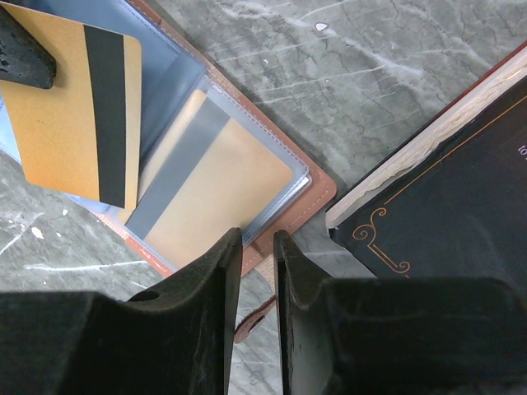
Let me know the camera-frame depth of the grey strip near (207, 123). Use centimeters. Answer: 13.7 centimeters
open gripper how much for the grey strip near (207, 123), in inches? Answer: 0.5 inches
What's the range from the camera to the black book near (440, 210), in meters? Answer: 0.120 meters
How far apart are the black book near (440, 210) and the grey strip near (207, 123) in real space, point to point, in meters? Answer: 0.098 meters
